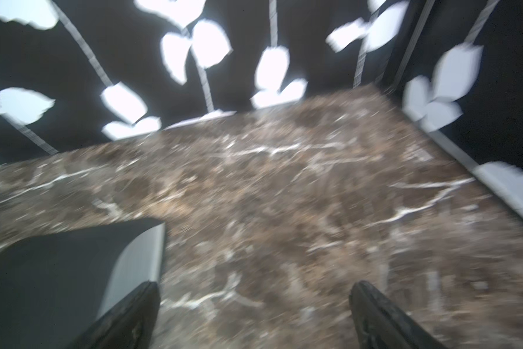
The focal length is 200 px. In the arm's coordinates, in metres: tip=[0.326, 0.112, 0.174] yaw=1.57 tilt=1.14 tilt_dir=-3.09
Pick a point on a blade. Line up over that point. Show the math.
Blade: at (138, 262)
Where the gripper would land: (267, 321)
Error right in the image ≈ -0.176 m
Error up in the image ≈ 0.062 m
Image right, in the arm's axes = (cos(yaw), sin(yaw)) = (cos(1.57), sin(1.57)) = (0.001, 1.000)
Image up, in the arm's axes = (-sin(yaw), cos(yaw)) = (-1.000, 0.001)
Move = error right × image right + error up × image up = -0.176 × (0.001, 1.000) + 0.062 × (-1.000, 0.001) = (-0.062, -0.176) m
New position = tip + move = (0.326, 0.112) + (-0.062, -0.176) = (0.264, -0.064) m
Length of the move = √((-0.062)² + (-0.176)²) = 0.187 m
Lined up already (within 0.02 m)? 0.187 ≥ 0.02, so no
